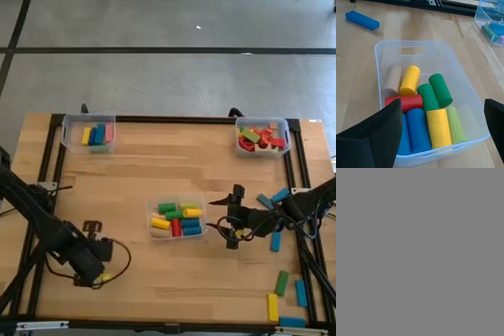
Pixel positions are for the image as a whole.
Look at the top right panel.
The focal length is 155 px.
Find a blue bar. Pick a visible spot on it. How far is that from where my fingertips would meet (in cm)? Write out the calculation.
Where the fingertips would meet: pixel (444, 108), depth ≈ 10.9 cm
Blue bar: pixel (362, 19), depth ≈ 41.9 cm
Forward = object depth − fingertip depth = 41.9 − 10.9 = 31.0 cm
Right of the fingertips ≈ -19.5 cm
Down from the fingertips ≈ -19.0 cm
Straight-line distance = √(forward² + right² + down²) = √(31.0² + (-19.5)² + (-19.0)²) = 41.3 cm
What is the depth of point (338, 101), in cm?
26.1
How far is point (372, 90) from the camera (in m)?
0.29
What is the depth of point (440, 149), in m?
0.18
